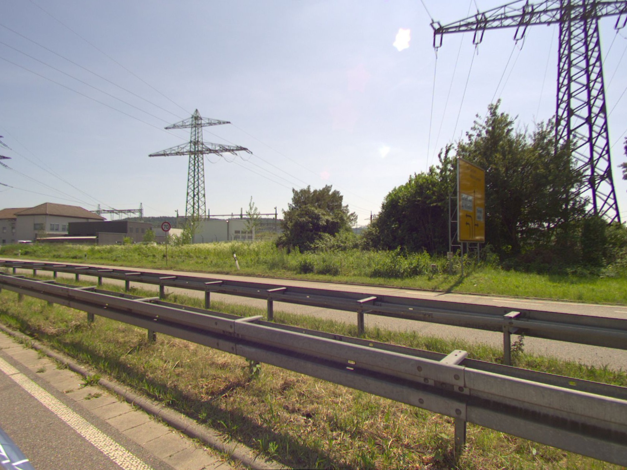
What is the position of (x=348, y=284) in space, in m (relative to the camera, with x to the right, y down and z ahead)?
(1.54, 2.17, 17.53)

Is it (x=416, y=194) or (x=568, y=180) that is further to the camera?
(x=416, y=194)

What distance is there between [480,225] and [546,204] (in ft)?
15.5

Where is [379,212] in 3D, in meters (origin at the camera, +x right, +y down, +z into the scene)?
(4.76, -1.57, 28.79)

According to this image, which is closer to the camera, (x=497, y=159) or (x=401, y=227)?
(x=497, y=159)

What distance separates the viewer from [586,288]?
1458cm

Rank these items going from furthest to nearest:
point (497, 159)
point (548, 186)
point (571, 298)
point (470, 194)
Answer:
point (548, 186), point (497, 159), point (470, 194), point (571, 298)

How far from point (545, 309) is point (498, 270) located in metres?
7.56

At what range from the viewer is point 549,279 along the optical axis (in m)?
16.3

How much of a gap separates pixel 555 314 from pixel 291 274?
1321cm

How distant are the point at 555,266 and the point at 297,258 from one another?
13.3 metres

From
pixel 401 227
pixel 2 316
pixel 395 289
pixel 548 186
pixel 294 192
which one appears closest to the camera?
pixel 2 316

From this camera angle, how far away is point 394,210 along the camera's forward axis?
27.9 metres

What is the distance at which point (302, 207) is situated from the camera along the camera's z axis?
31.4 m

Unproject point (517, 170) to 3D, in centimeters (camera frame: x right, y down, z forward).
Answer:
(1127, -345, 2209)

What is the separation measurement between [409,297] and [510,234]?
14175 mm

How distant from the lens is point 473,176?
57.9 feet

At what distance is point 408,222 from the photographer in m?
26.4

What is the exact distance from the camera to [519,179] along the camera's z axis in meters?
21.2

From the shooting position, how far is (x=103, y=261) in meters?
37.0

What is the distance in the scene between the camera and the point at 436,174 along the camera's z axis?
79.1 ft

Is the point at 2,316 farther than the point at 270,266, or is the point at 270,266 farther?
the point at 270,266

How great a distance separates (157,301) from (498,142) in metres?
21.4
